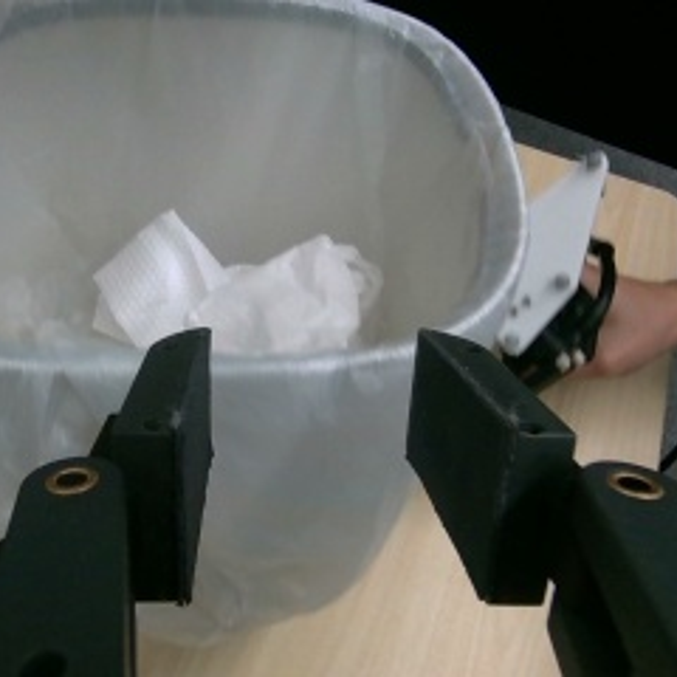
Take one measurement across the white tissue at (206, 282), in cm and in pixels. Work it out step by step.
Physical size: about 12.8 cm
Endpoints: (97, 274), (373, 296)
Size in the image = sqrt((373 - 97)^2 + (296 - 274)^2) = 277 px
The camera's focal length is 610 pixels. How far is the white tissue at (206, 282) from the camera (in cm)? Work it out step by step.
Depth = focal length * physical size / size in the image = 610 * 12.8 / 277 = 28.2 cm
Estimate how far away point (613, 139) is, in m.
1.30
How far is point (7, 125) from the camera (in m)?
0.24
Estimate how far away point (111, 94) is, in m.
0.26
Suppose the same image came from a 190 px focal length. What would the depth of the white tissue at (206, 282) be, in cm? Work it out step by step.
Depth = focal length * physical size / size in the image = 190 * 12.8 / 277 = 8.8 cm
